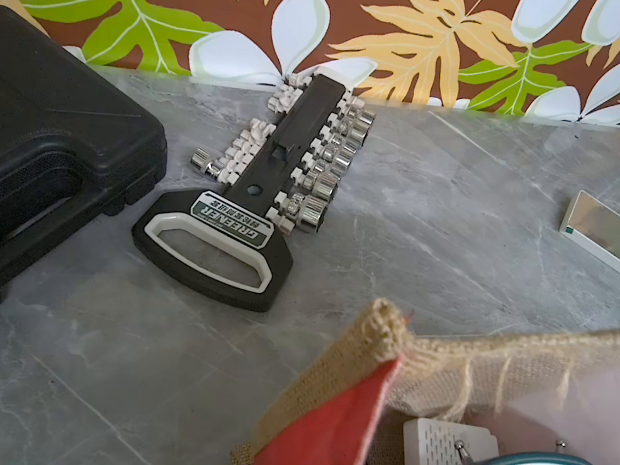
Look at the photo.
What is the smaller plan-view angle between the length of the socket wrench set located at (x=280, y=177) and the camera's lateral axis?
66 deg
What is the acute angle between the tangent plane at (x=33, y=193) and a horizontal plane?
75 deg
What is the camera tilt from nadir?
38 deg
